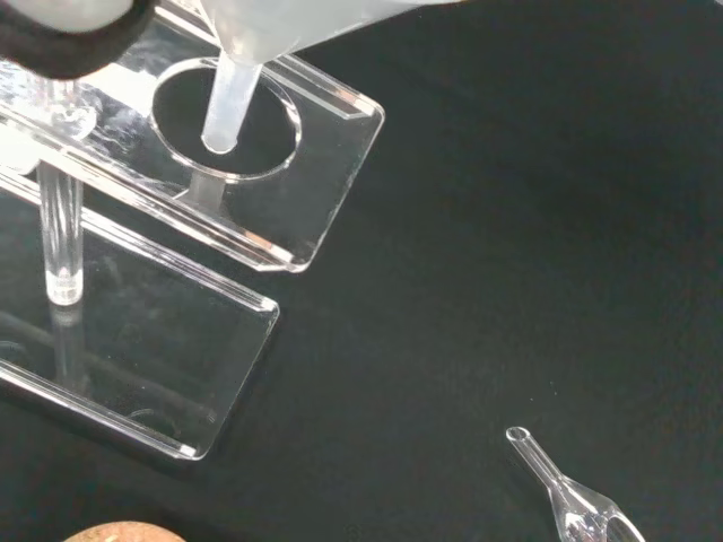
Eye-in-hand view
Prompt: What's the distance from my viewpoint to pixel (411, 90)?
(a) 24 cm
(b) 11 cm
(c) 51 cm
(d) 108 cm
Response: c

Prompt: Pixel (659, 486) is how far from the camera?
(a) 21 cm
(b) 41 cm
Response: b

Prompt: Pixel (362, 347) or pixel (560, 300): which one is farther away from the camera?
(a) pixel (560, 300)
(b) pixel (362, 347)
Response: a

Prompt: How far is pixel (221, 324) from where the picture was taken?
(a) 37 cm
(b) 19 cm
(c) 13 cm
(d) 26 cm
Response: a

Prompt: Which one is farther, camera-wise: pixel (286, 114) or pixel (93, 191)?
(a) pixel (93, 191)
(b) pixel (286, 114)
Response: a

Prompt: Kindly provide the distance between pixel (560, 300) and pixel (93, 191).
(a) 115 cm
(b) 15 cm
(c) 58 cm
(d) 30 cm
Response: d

